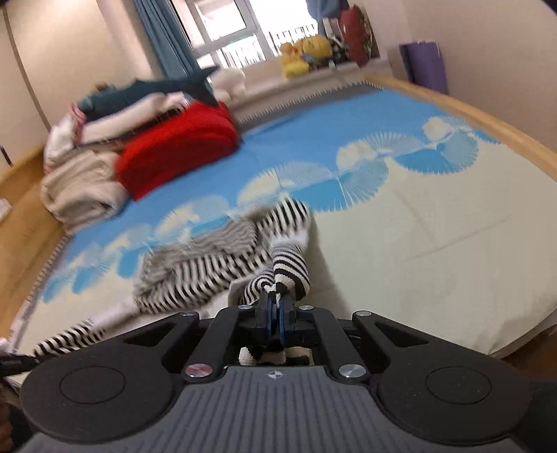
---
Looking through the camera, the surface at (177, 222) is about 31.6 inches away.
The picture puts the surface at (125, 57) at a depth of 46.1 inches.
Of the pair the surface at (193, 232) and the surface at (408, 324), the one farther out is the surface at (193, 232).
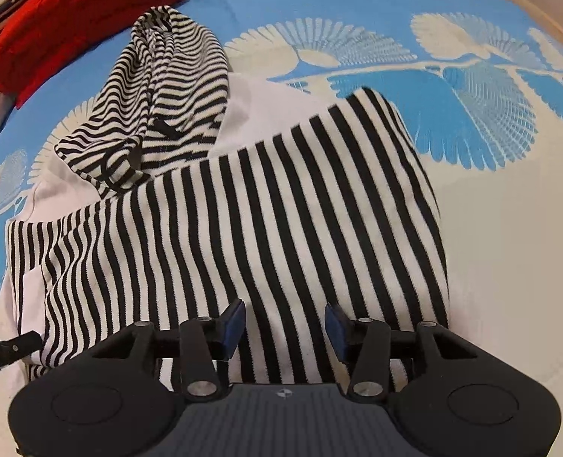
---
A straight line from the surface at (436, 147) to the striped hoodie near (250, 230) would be 6.9 inches long.
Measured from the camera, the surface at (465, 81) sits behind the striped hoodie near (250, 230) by 2.1 inches.
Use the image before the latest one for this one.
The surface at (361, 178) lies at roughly 24.0 inches from the camera.
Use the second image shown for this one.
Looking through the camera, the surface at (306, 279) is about 7.0 inches away.
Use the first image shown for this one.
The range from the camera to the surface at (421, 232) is 16.5 inches.
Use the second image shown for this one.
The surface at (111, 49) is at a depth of 17.5 inches.
